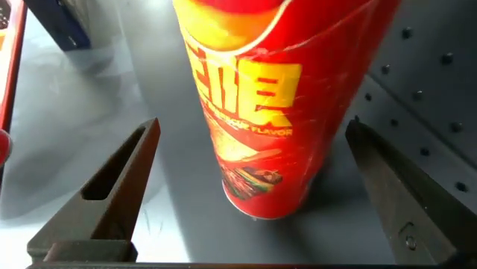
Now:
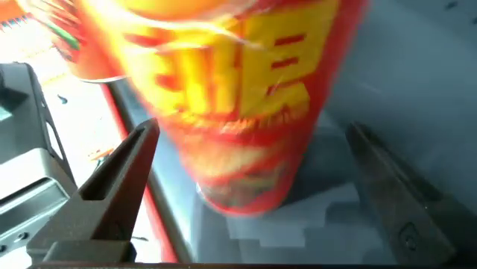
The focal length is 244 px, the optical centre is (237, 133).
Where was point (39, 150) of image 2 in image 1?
out of view
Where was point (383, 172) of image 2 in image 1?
on the gripper
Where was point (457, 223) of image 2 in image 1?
on the gripper
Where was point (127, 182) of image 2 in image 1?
on the gripper
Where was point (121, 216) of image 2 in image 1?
on the gripper
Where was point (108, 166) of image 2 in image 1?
on the gripper
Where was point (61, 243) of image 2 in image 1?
on the gripper
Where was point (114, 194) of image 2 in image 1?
on the gripper
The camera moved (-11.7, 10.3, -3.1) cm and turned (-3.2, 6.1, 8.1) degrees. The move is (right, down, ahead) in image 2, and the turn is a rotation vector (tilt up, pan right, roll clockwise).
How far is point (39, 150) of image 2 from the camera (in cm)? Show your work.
Match in image 1: out of view, so can't triangulate
Depth: about 32.0 cm
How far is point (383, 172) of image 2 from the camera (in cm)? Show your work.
Match in image 1: it moves with the camera, so can't triangulate
Depth: about 9.0 cm
